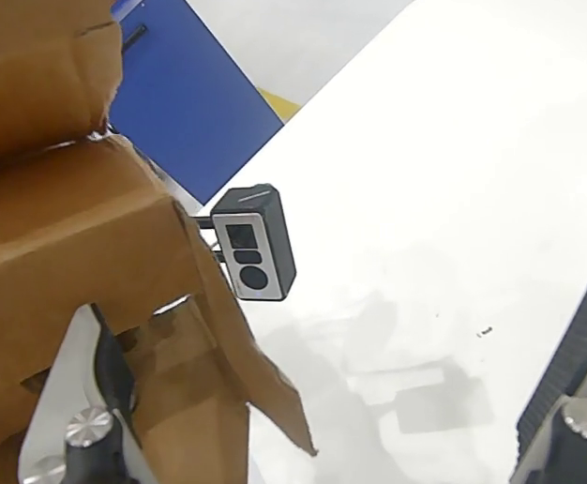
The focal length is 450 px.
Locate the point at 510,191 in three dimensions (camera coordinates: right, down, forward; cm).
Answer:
(19.6, -4.4, 39.0)

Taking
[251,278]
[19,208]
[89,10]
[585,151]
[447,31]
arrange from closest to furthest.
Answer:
[89,10] → [19,208] → [251,278] → [585,151] → [447,31]

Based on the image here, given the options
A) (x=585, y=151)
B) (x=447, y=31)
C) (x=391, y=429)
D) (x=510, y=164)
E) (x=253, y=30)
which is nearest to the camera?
(x=391, y=429)

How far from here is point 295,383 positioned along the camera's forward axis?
0.394 m

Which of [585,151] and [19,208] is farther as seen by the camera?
[585,151]

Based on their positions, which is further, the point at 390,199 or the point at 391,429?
the point at 390,199

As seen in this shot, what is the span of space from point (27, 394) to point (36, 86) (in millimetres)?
82

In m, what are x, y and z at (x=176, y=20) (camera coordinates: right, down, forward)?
(-0.323, -0.643, 1.358)

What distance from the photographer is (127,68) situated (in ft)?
4.492

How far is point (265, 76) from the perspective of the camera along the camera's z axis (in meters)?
2.842

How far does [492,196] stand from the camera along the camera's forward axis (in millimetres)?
398

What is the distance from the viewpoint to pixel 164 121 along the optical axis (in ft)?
4.849

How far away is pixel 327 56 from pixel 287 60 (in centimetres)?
36.4

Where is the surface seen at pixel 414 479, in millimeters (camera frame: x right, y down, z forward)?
(86, 162, 289)

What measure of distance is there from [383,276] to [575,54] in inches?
11.85

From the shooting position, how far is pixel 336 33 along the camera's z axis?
8.649 ft

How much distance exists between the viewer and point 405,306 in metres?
0.379

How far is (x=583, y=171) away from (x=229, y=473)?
0.370 meters

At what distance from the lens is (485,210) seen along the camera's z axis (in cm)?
39.3

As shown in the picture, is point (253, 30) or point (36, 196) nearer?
point (36, 196)

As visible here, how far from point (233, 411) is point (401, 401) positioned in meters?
0.217

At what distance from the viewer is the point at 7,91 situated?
108 millimetres

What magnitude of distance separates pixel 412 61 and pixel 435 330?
41.4cm
